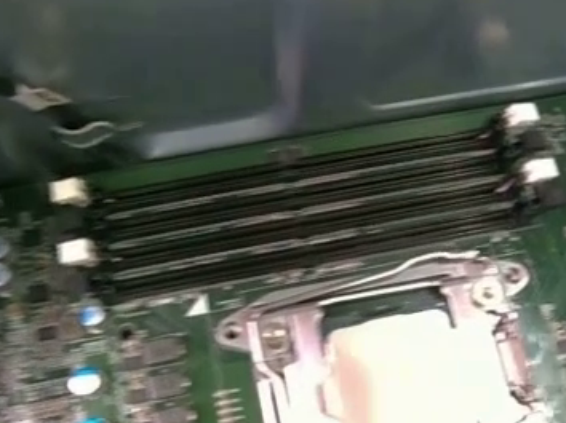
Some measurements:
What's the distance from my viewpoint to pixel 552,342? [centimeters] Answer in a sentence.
The distance from the camera to pixel 552,342 comes out to 19.9 cm.
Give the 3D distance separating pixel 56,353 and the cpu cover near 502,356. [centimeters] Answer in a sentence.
As the crow flies, pixel 56,353 to the cpu cover near 502,356 is 13.8 cm.
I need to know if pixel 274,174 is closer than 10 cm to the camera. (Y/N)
N
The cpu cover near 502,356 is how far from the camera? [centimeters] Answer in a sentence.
The estimated depth of the cpu cover near 502,356 from the camera is 19.1 cm.
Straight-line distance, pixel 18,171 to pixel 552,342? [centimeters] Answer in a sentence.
The distance separating pixel 18,171 and pixel 552,342 is roughly 18.1 cm.
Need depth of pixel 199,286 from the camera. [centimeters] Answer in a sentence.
Pixel 199,286 sits 20.3 cm from the camera.
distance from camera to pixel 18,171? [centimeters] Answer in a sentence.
The distance from the camera to pixel 18,171 is 21.0 cm.
